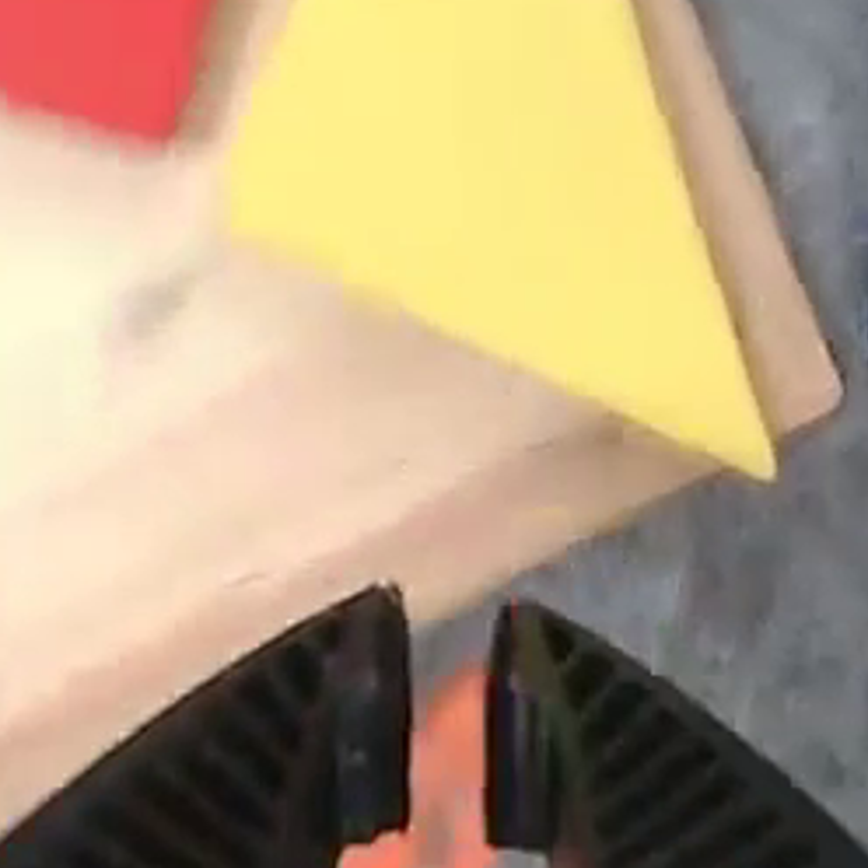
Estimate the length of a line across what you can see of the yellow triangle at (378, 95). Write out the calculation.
Real span ≈ 4.1 cm
Opposite edges: (236, 138), (635, 18)
Apparent span = √((635 - 236)² + (138 - 18)²) = 417 px
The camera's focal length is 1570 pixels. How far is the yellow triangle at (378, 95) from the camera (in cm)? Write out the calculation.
Depth = focal length × real span / apparent span = 1570 × 4.1 / 417 = 15.4 cm
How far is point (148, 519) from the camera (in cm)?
18.5
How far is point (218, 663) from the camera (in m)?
0.187
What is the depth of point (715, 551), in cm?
19.9
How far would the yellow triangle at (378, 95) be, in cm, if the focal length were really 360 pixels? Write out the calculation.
Depth = focal length × real span / apparent span = 360 × 4.1 / 417 = 3.5 cm
